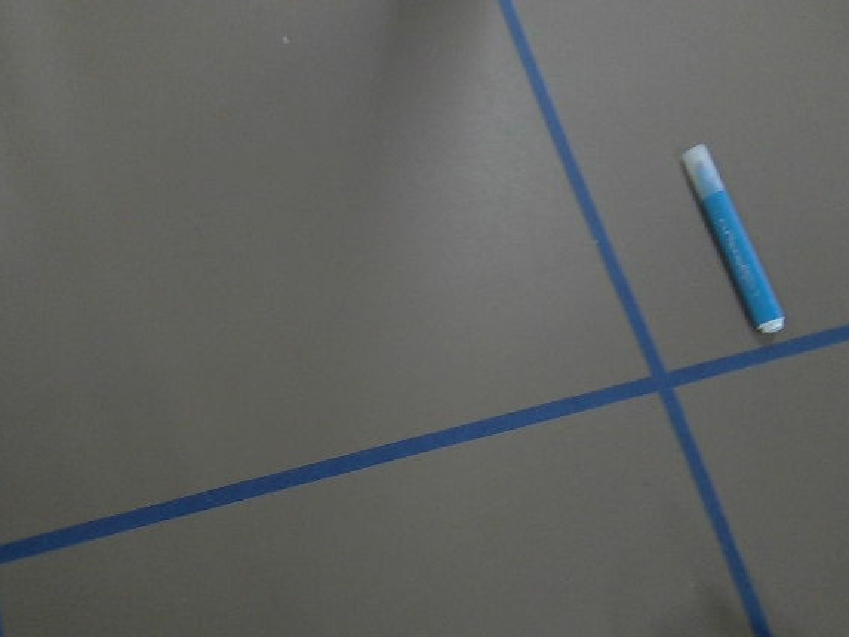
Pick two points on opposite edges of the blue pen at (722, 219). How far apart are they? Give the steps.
Physical size ~ 13.5 cm
Endpoints: (690, 148), (774, 332)
Size in pixels = sqrt((774 - 690)**2 + (332 - 148)**2) = 202 px
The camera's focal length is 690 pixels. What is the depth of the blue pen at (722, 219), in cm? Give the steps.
Depth = focal length * physical size / size in pixels = 690 * 13.5 / 202 = 46.1 cm
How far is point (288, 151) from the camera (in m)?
0.448
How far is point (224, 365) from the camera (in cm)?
40.6
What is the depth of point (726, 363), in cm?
43.0
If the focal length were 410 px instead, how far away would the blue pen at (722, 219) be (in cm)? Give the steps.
Depth = focal length * physical size / size in pixels = 410 * 13.5 / 202 = 27.4 cm
